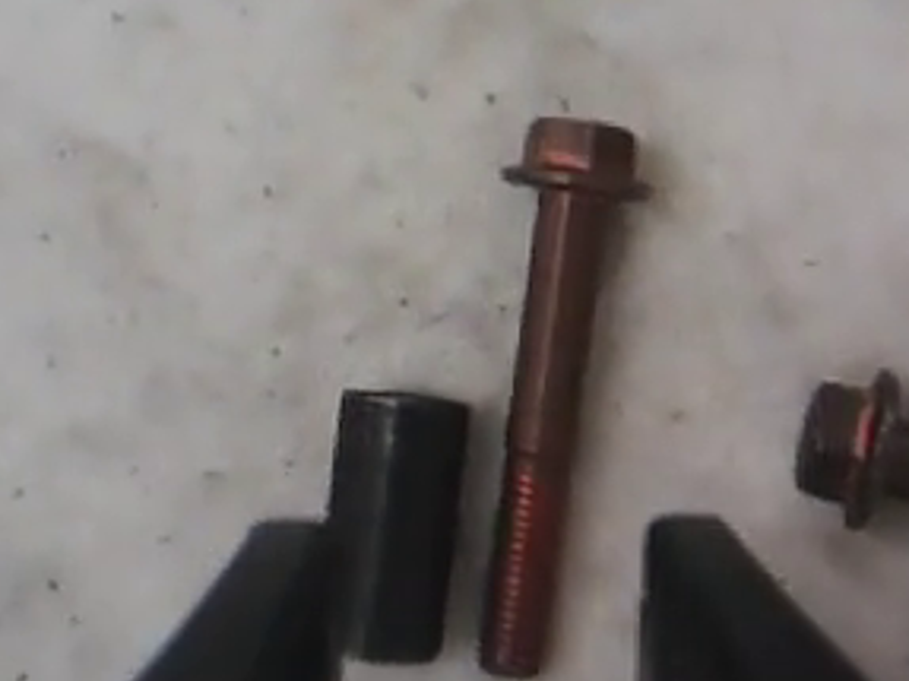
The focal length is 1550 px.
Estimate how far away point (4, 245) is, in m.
0.233
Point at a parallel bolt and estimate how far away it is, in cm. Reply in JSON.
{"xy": [549, 369], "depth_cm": 20.7}
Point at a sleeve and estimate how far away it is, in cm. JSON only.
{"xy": [397, 527], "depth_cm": 20.3}
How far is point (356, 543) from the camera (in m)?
0.203
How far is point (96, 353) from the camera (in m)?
0.228
